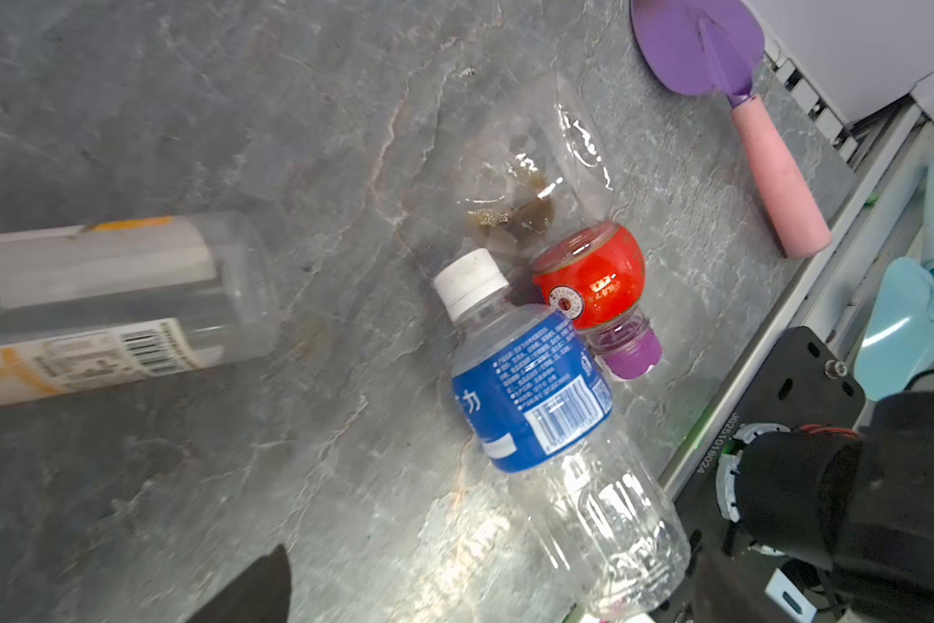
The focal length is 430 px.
**Question:** Turn the image a quarter turn anticlockwise: which of the red-label bottle at 591,284 or the blue-labelled bottle at 536,391 is then nearer the right-hand edge?
**Answer:** The blue-labelled bottle.

**Question:** If the next step is grabbing the red-label bottle at 591,284, which way, right or left in the camera image, should the gripper head?
**Answer:** Right.

